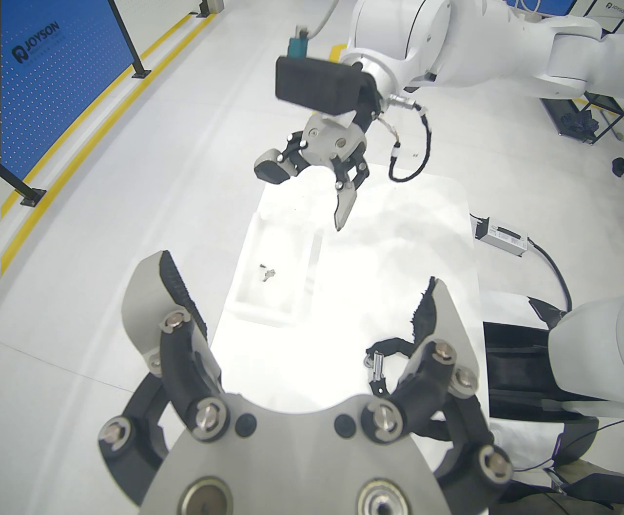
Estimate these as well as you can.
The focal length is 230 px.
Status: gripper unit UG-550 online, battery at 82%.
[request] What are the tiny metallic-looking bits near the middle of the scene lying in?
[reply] They are lying in a shallow white tray on the white tabletop.
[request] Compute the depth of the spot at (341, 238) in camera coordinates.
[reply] The depth of the spot at (341, 238) is 61.8cm.
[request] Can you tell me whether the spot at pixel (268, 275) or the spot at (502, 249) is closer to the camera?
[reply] Depth-wise, of the spot at pixel (268, 275) and the spot at (502, 249), the nearer is the spot at pixel (268, 275).
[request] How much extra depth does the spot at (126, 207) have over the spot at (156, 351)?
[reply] Behind the spot at (156, 351), at a greater camera distance, sits the spot at (126, 207), by 134.0cm.
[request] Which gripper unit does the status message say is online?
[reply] UG-550
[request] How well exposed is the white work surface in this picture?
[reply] It is very bright and overexposed, so much of its detail is washed out.
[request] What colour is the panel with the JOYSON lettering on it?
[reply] Blue
